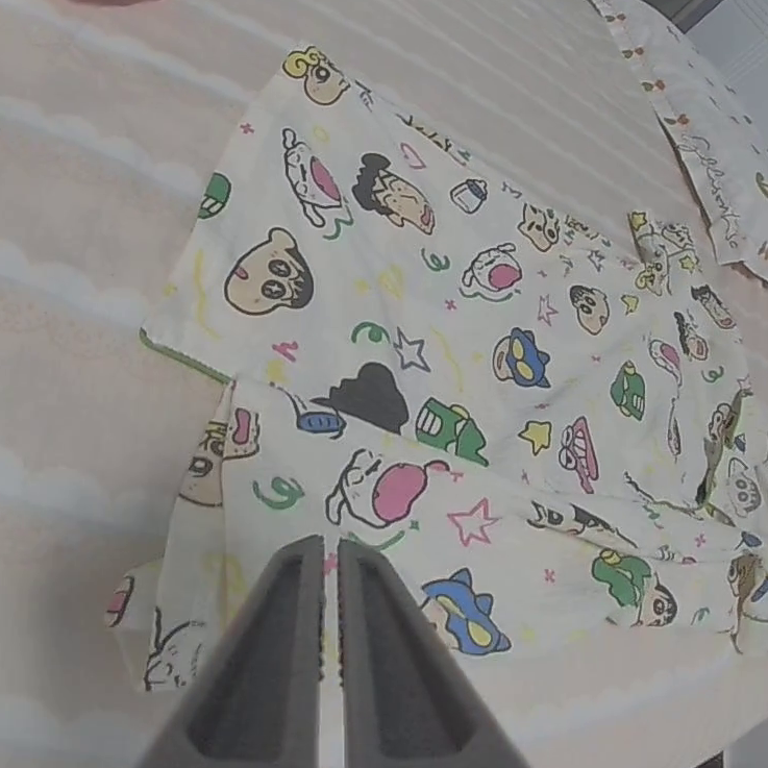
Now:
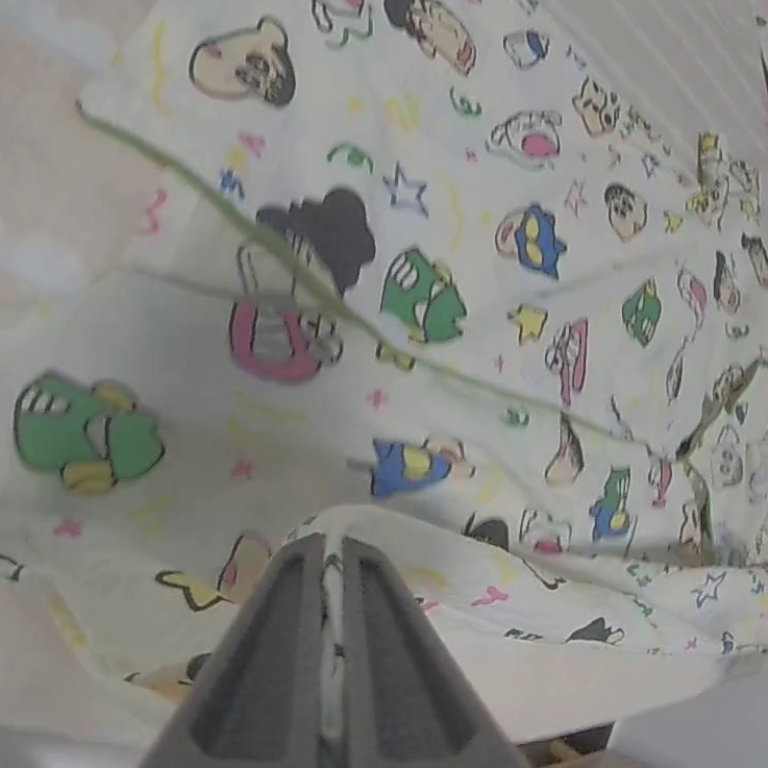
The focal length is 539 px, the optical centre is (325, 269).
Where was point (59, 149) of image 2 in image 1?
[132, 409]
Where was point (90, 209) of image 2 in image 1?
[172, 456]
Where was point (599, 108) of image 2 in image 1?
[542, 227]
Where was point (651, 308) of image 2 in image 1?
[635, 385]
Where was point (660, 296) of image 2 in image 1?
[639, 371]
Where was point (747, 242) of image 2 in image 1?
[697, 293]
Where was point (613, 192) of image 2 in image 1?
[575, 294]
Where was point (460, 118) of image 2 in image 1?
[435, 274]
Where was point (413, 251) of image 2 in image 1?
[431, 402]
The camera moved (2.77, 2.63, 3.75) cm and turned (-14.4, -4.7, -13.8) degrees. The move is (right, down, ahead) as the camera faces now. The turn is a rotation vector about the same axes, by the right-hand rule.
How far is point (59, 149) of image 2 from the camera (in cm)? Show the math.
Match in image 1: (132, 409)
Lens distortion: too large to triangulate
Estimated depth ≈ 16.9 cm
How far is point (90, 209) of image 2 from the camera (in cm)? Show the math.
Match in image 1: (172, 456)
Lens distortion: too large to triangulate
Estimated depth ≈ 17.2 cm
